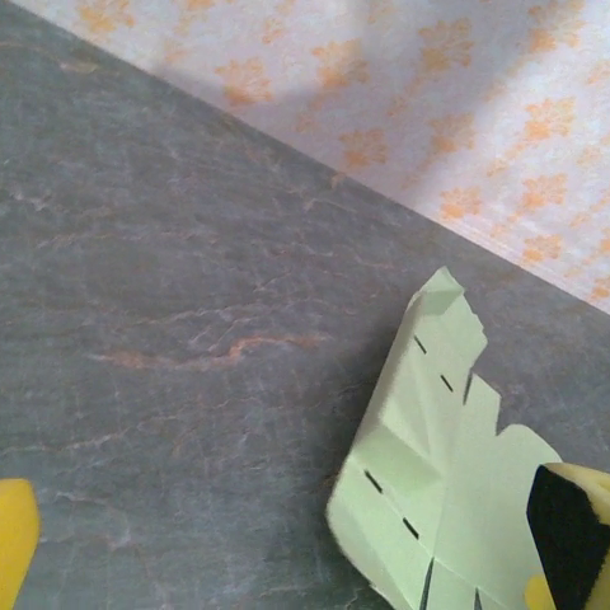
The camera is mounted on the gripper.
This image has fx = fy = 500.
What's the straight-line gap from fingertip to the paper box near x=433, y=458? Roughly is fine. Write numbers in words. two hundred seventy-three millimetres
